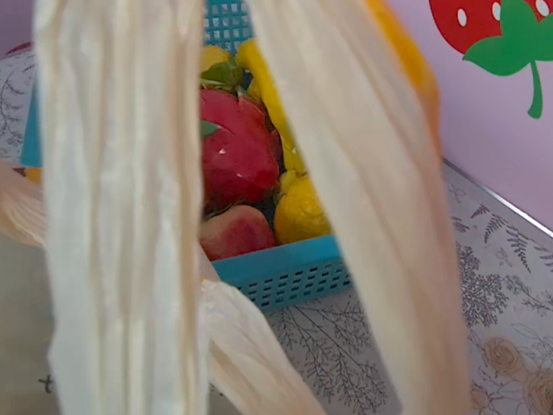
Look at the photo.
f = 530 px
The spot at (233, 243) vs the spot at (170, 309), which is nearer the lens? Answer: spot at (170, 309)
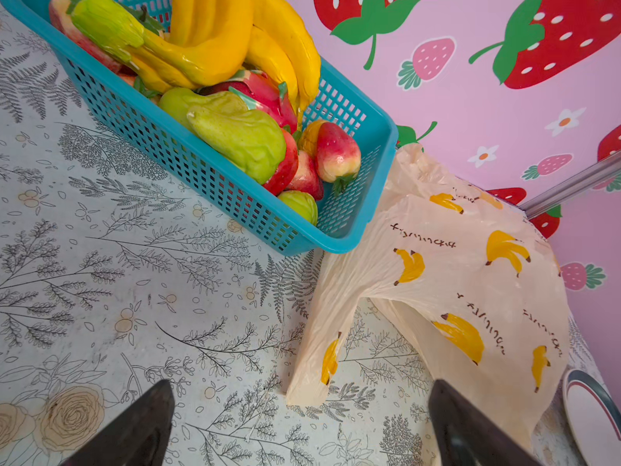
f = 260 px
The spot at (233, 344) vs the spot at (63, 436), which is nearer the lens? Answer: spot at (63, 436)
